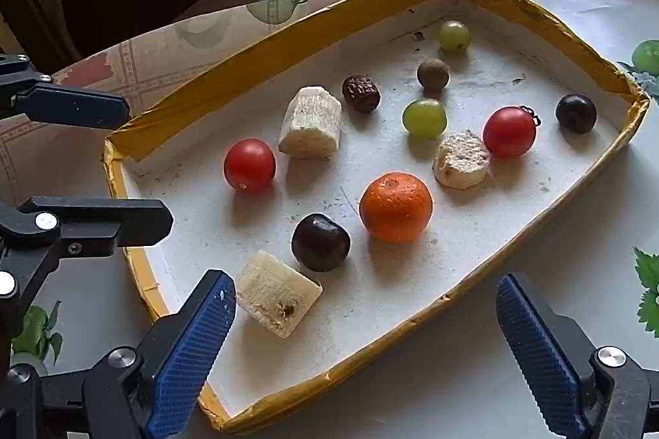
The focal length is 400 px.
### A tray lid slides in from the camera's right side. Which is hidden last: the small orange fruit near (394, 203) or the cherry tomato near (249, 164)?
the cherry tomato

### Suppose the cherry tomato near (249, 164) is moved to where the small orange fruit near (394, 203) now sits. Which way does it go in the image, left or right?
right

